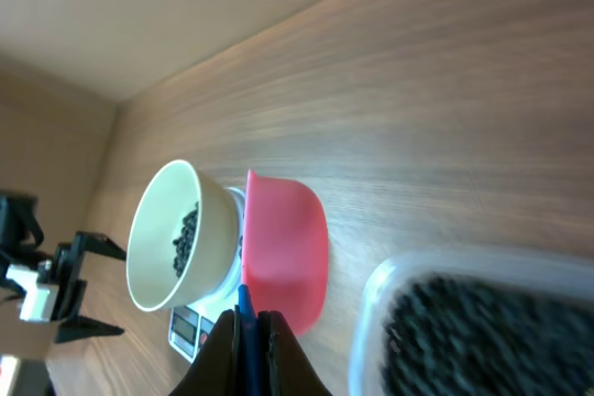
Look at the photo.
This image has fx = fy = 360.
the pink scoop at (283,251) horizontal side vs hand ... right
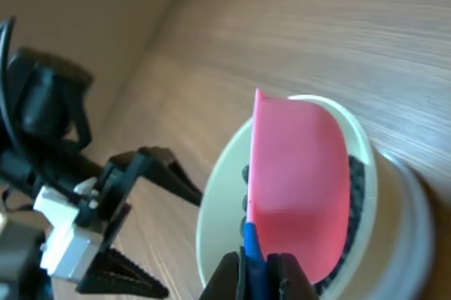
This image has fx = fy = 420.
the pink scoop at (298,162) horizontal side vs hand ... right
